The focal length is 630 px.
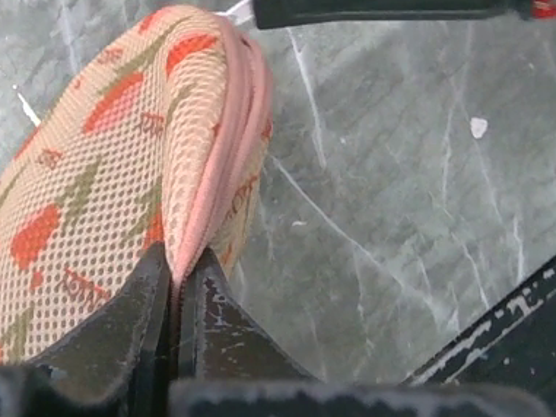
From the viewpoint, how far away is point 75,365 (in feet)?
0.251

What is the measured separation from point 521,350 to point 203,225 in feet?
0.780

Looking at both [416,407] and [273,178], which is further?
[273,178]

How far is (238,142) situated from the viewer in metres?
0.144

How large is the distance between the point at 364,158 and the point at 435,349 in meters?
0.097

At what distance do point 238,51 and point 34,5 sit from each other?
17.9 centimetres

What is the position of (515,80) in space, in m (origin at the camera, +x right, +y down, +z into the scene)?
(0.118, -0.064, 0.327)

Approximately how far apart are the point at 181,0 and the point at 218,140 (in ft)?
0.610

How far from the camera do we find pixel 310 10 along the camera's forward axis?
20.9 cm

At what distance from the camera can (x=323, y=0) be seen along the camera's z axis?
20.7cm

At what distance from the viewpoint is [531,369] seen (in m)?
0.317

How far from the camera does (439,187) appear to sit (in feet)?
1.037

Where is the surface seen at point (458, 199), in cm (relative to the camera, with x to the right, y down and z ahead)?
(8.7, -0.5, 31.7)

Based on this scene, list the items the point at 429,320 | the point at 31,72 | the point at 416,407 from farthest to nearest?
the point at 429,320, the point at 31,72, the point at 416,407

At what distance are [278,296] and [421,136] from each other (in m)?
0.105

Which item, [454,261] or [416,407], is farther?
[454,261]

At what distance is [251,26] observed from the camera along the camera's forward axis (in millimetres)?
304

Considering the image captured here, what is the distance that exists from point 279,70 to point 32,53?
119 millimetres

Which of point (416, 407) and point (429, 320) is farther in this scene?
point (429, 320)

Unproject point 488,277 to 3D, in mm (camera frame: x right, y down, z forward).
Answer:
(100, 33, 317)

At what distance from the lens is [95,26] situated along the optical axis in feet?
0.960

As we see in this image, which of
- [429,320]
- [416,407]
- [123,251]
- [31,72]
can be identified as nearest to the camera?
[416,407]

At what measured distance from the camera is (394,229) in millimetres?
311
